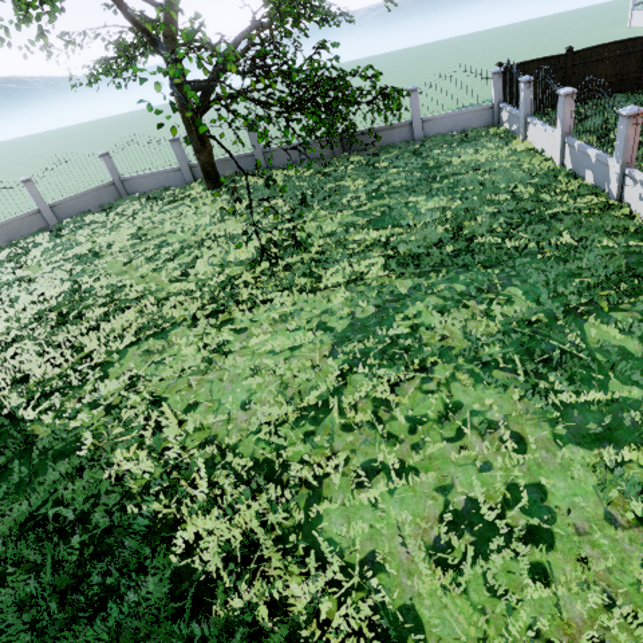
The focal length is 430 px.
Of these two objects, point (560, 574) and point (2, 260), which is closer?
point (560, 574)

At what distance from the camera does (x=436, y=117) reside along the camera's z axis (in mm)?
18644

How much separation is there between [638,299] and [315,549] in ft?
23.3

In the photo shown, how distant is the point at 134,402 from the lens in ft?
29.2

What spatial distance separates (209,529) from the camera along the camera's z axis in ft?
20.4

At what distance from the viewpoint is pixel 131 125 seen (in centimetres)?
5536

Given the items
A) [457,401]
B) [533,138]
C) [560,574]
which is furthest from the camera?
[533,138]

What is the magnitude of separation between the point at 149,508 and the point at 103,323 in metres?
6.54

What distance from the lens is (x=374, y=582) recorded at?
4.90 m

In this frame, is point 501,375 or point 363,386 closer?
point 501,375

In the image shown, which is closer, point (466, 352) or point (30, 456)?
point (466, 352)

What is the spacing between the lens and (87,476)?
295 inches

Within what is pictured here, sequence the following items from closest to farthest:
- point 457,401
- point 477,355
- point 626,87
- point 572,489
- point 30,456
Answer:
point 572,489 → point 457,401 → point 477,355 → point 30,456 → point 626,87

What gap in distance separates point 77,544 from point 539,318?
823 cm

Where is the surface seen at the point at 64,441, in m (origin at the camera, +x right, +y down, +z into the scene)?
(-4.65, 2.18, 8.49)

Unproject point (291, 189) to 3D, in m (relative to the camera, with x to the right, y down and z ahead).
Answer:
(-1.15, -5.36, 17.30)

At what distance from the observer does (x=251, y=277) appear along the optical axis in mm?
12077

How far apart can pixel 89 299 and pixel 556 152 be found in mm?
15154

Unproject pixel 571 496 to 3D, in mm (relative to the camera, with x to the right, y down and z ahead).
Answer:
(3157, 2194, 5201)

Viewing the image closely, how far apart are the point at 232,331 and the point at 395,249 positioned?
4.74 m

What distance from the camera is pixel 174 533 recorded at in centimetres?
620

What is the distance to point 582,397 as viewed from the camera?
6.12 meters

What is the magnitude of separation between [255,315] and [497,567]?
722cm
